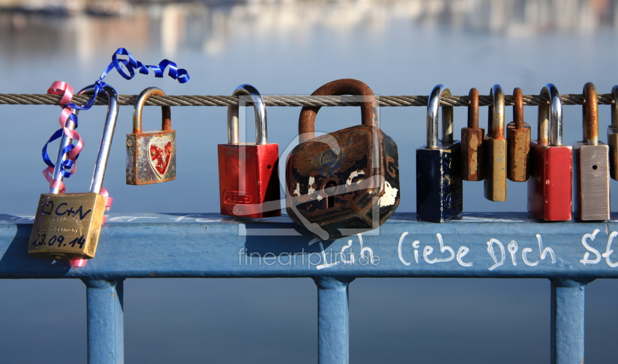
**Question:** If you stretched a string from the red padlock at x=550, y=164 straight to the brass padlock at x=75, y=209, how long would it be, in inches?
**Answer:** My estimate is 10.7 in.

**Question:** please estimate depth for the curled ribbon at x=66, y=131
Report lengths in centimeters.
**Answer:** Close to 53.9 cm.

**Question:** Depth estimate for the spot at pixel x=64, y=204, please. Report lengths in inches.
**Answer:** 19.9 in, roughly.

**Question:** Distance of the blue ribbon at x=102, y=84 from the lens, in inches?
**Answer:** 21.4 in, roughly.

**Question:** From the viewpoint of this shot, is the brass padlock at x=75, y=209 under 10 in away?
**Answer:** Nope

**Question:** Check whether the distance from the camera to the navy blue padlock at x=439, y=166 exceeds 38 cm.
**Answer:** Yep

